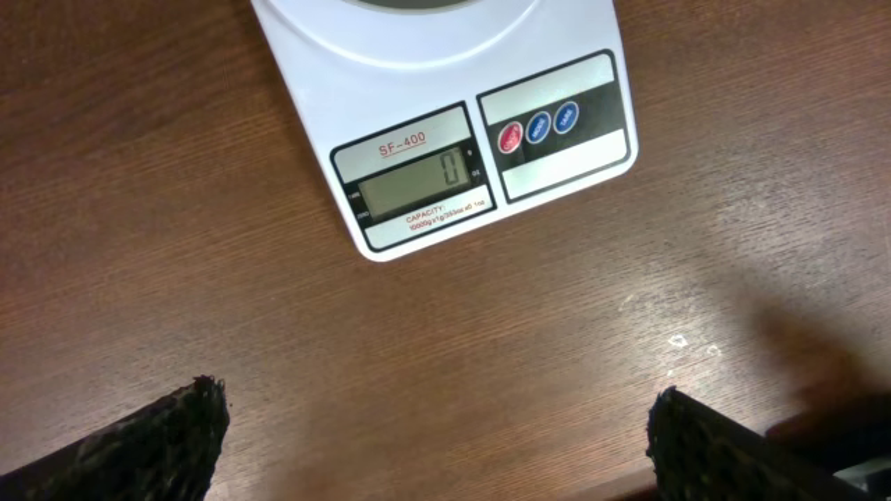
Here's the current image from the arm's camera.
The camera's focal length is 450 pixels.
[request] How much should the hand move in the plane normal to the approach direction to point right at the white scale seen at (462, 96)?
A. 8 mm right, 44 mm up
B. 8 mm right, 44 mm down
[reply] A. 8 mm right, 44 mm up
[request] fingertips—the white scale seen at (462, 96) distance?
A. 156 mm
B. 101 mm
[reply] A. 156 mm
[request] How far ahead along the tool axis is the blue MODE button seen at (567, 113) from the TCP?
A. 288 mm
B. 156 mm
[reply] B. 156 mm
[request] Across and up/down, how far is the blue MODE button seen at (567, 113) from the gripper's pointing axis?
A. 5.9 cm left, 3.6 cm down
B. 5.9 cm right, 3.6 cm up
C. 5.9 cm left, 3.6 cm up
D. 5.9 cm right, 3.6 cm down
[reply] B. 5.9 cm right, 3.6 cm up
